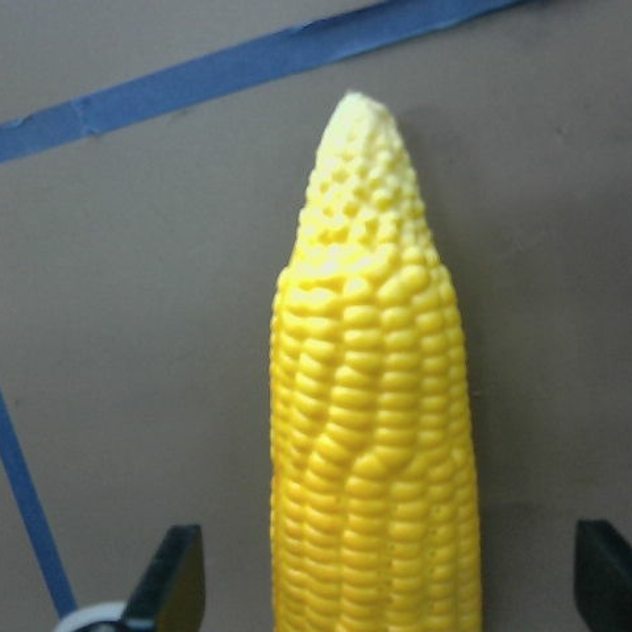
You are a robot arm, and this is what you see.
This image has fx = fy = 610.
Input: By how much, and which way, is the corn at 373,436 off to the side of the gripper?
Output: left by 0.005 metres
Input: distance from camera to the corn at 373,436?
Output: 0.116 metres
